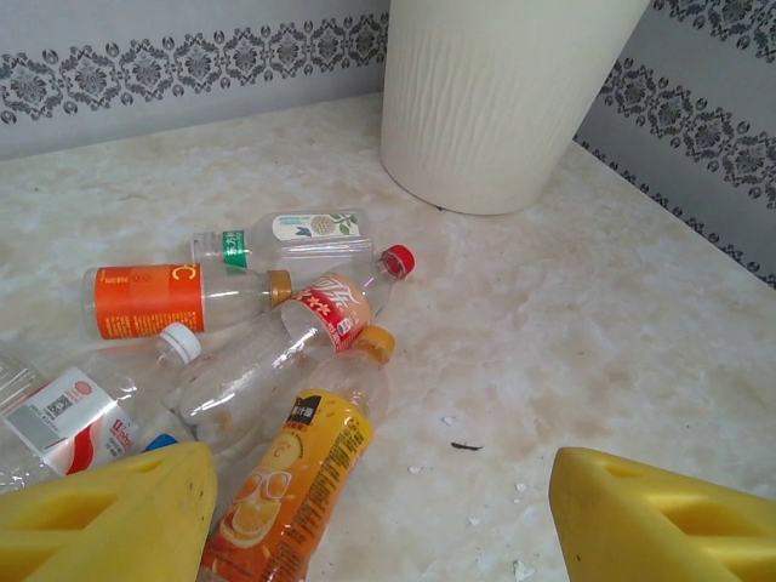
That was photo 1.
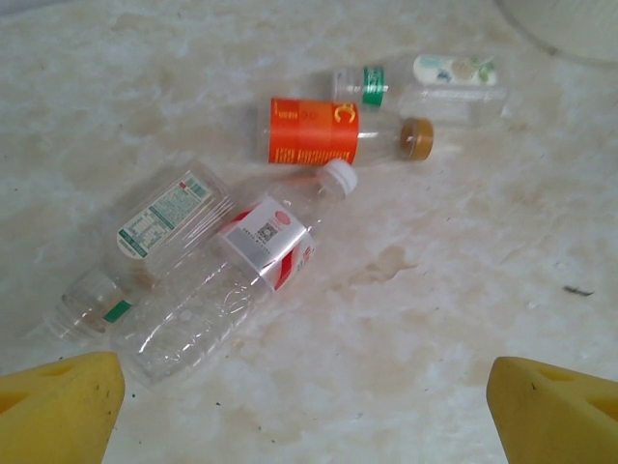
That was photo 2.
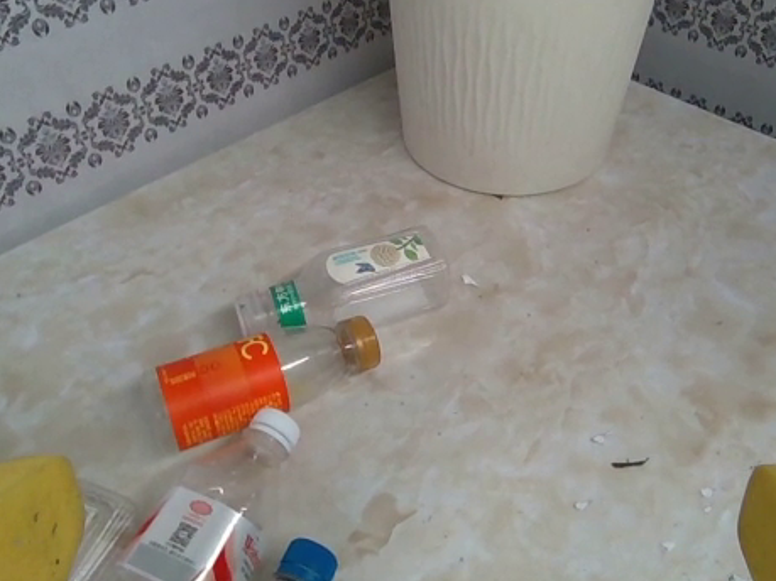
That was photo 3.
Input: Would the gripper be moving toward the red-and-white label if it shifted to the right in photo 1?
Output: No
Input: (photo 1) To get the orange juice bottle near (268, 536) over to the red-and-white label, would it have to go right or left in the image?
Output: Left
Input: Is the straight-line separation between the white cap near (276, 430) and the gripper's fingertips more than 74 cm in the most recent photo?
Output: No
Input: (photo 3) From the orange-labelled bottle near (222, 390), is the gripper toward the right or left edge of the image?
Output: Right
